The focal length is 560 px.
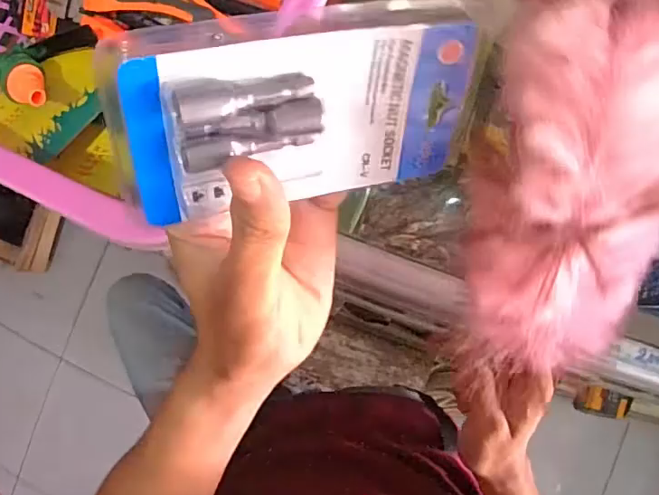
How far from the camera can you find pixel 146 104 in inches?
6.21

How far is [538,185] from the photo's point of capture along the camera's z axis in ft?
0.610

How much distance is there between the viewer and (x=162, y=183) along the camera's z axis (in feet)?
0.586

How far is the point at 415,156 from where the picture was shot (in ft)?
0.705

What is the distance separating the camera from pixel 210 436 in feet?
0.868

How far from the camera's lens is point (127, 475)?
301mm

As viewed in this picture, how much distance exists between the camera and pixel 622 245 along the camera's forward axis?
218 mm

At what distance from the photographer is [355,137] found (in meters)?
0.199
